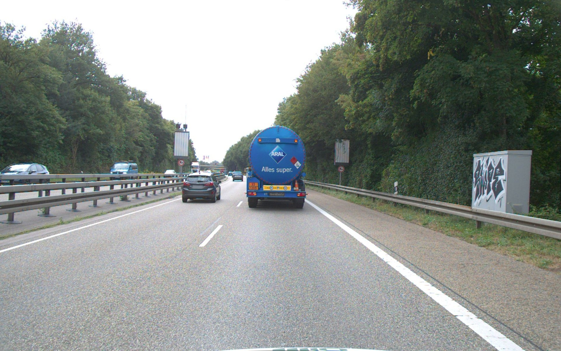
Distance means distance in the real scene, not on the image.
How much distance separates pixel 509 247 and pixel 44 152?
170 feet

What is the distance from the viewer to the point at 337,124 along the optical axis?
3783cm

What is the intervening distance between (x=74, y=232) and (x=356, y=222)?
833cm

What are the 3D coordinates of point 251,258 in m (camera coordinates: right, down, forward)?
(-0.61, 1.46, 8.44)

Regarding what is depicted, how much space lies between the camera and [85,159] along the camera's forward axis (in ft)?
213

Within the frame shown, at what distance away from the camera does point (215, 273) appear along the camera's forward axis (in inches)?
285

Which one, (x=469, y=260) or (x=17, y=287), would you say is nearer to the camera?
(x=17, y=287)

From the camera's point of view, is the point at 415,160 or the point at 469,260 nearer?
the point at 469,260

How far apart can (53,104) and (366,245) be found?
2181 inches

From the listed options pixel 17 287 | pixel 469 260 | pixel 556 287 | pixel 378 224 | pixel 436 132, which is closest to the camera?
pixel 17 287

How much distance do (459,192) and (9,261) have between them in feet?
47.8

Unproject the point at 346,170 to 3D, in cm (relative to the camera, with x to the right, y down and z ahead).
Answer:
(587, -16, 4511)

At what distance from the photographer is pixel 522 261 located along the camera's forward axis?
8620mm

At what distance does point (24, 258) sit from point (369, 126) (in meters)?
24.6

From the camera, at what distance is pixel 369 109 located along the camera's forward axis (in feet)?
90.2

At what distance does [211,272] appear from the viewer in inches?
285

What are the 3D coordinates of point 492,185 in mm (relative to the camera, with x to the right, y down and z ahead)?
(5634, 327, 12814)

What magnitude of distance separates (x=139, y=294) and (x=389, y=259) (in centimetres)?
468

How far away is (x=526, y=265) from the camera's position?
26.8ft

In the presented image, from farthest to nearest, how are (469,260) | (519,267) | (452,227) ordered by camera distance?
1. (452,227)
2. (469,260)
3. (519,267)

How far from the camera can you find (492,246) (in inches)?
404

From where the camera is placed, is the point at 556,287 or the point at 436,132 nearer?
the point at 556,287

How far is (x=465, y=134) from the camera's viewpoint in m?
18.0
